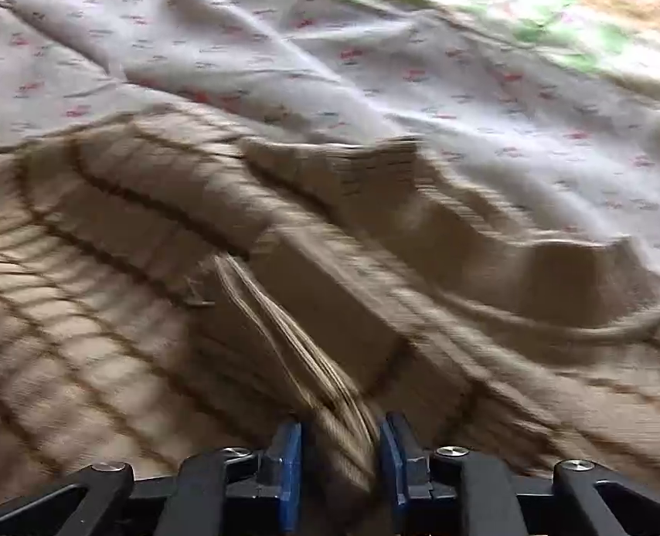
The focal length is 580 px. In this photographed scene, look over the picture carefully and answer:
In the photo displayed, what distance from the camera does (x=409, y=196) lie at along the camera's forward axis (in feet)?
0.787

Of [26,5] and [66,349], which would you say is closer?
[66,349]

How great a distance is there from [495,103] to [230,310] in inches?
9.86

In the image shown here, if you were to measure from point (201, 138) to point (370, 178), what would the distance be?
0.074 meters

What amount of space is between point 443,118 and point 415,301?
0.554 ft

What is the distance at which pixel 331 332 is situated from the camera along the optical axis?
0.183 metres

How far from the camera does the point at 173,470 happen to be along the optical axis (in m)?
0.151

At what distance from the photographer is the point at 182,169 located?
222 mm

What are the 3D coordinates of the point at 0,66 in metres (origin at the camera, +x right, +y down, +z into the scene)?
(-0.215, -0.133, 0.316)

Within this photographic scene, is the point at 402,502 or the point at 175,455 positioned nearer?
the point at 402,502

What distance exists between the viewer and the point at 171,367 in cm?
18.0

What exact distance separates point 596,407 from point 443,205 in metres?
0.102

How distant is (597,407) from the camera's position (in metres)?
0.179

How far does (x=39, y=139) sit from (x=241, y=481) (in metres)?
0.228

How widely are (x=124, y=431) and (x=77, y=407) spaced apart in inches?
0.62

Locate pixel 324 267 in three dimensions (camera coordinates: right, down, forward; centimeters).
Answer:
(-0.2, 0.0, 19.2)

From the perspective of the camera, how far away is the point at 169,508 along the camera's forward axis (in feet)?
0.244

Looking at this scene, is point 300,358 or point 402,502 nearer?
point 402,502

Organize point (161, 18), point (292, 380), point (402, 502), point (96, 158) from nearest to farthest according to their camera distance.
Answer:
1. point (402, 502)
2. point (292, 380)
3. point (96, 158)
4. point (161, 18)

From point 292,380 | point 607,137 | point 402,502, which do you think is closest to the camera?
point 402,502

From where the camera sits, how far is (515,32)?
0.415 m

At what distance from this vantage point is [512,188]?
27.3 cm

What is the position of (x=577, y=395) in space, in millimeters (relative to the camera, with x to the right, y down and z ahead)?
(85, 43, 181)
